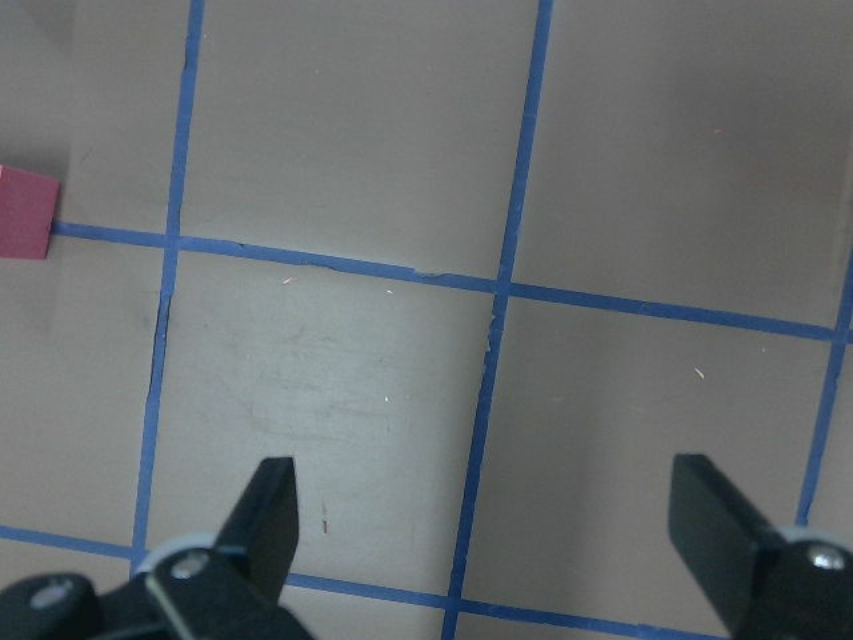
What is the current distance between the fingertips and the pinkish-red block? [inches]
The gap from the gripper tips to the pinkish-red block is around 16.0 in.
